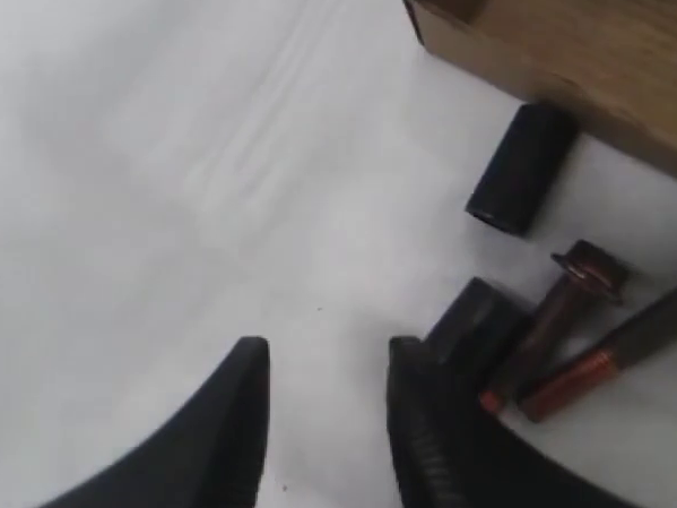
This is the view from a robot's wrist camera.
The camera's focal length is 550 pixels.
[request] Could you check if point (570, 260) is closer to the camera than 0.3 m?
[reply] yes
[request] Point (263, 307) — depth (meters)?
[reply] 0.183
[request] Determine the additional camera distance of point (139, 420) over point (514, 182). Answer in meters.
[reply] 0.042
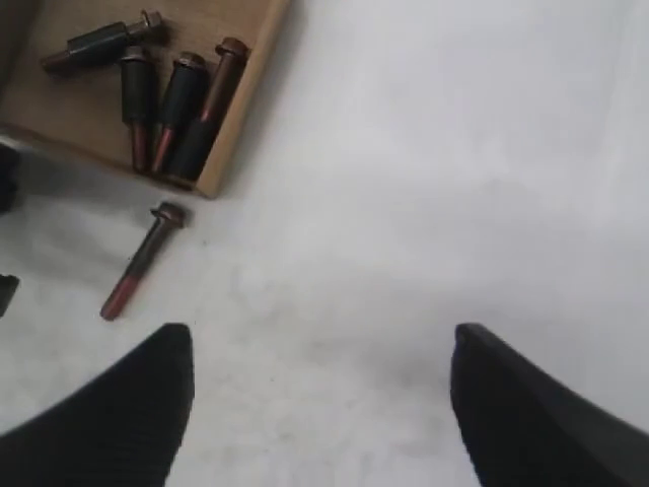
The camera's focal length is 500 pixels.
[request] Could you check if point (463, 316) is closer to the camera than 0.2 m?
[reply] no
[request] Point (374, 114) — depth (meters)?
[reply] 0.303
